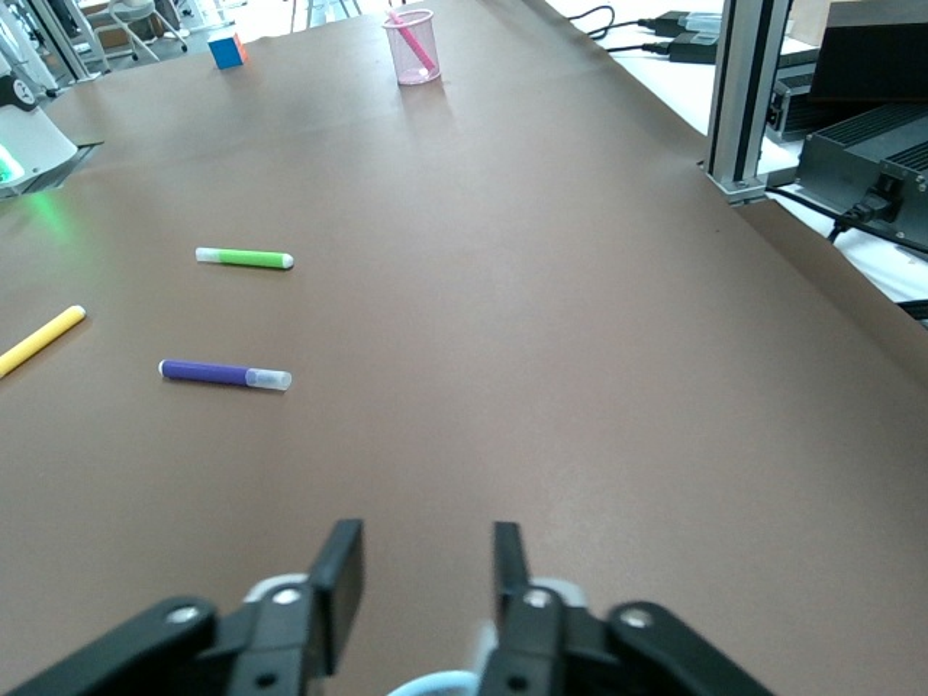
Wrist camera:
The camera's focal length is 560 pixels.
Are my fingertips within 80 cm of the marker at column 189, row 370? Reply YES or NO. YES
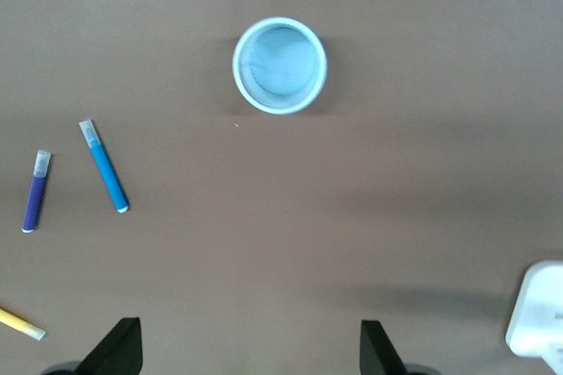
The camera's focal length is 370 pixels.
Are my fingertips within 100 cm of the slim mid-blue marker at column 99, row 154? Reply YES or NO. YES
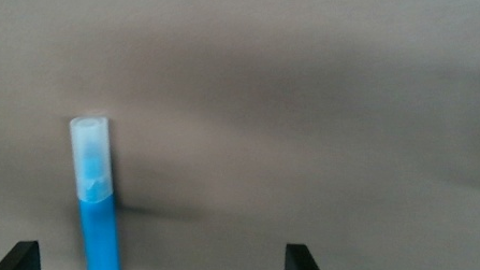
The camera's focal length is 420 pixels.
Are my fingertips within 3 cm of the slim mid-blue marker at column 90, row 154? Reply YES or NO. NO
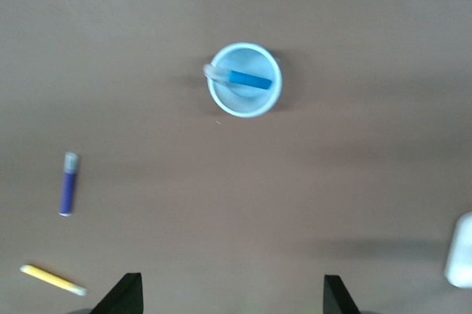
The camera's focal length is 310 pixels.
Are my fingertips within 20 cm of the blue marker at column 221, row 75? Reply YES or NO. NO
